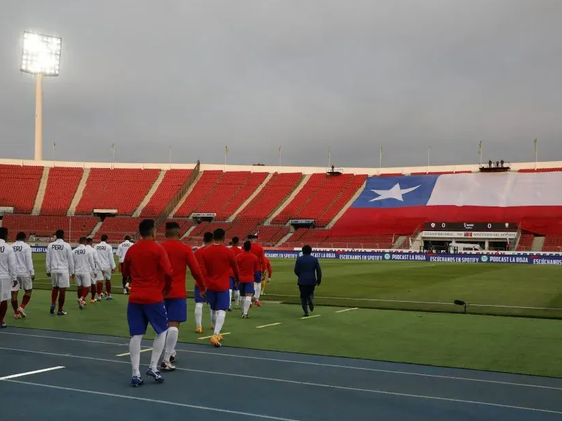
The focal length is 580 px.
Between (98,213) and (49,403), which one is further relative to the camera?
(98,213)

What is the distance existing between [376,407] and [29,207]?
73120 mm

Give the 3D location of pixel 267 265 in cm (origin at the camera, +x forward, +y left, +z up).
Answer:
(1886, 43, -177)

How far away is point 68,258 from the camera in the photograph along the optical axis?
629 inches

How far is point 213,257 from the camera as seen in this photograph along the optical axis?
11.2 m

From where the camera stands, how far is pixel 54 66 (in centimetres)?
6952

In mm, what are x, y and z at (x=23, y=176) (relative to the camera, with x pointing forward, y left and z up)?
(78123, 35142, 4637)

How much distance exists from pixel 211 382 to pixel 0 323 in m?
7.18

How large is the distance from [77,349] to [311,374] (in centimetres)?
450

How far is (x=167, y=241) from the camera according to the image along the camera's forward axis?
9.46m

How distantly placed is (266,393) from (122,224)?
64664 millimetres

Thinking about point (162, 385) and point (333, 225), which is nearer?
point (162, 385)

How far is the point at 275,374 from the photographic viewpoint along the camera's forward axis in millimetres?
8933

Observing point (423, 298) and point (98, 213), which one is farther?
point (98, 213)

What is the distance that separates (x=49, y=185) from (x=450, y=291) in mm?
66441

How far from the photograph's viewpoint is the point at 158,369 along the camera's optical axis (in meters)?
9.03

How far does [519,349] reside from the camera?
11.6 meters

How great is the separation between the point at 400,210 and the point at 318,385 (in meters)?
63.9

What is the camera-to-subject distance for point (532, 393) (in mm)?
8088

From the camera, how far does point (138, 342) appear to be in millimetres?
8207

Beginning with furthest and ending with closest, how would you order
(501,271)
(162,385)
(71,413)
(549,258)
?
(549,258) → (501,271) → (162,385) → (71,413)

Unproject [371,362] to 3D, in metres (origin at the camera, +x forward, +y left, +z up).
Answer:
(10.04, -1.55, -2.61)

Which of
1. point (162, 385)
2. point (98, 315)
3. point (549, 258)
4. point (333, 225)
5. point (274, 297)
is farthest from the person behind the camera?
point (333, 225)
